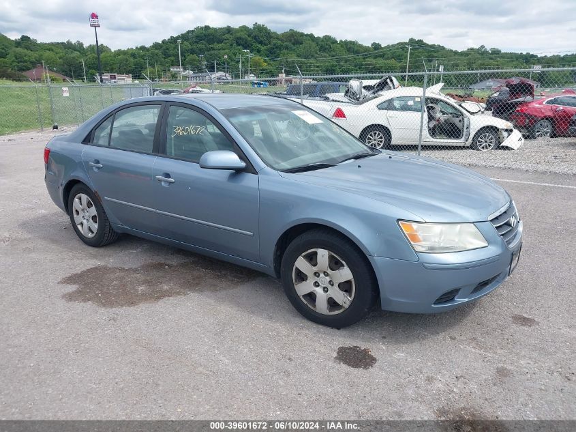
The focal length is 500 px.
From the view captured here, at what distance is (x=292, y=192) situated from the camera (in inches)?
137

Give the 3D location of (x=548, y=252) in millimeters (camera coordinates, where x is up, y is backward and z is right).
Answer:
(-364, -4930, 2575)

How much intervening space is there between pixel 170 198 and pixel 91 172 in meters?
1.17

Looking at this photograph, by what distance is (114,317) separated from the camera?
145 inches

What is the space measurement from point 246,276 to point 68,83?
93.1 feet

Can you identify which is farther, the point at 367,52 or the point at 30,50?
the point at 30,50

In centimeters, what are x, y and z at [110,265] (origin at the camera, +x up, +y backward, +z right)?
(-47, -471, -168)

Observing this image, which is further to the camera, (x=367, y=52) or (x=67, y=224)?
(x=367, y=52)

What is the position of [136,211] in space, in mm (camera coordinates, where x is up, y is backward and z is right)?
(37, -4559, -1384)

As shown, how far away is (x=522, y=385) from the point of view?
9.29 ft

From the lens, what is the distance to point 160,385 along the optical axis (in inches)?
112

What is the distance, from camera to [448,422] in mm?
2551

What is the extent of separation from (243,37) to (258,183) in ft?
209

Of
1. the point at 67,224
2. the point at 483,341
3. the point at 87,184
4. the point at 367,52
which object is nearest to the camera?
the point at 483,341

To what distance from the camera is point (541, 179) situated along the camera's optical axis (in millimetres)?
8703

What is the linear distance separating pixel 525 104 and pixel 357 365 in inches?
547

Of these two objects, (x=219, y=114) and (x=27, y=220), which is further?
(x=27, y=220)

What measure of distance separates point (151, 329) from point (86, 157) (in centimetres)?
223

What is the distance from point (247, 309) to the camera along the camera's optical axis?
3799 mm

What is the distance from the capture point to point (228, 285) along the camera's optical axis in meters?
4.24

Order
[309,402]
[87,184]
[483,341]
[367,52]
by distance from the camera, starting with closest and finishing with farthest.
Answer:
[309,402]
[483,341]
[87,184]
[367,52]

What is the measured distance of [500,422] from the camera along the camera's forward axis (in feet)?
8.34

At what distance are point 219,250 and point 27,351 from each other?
1517mm
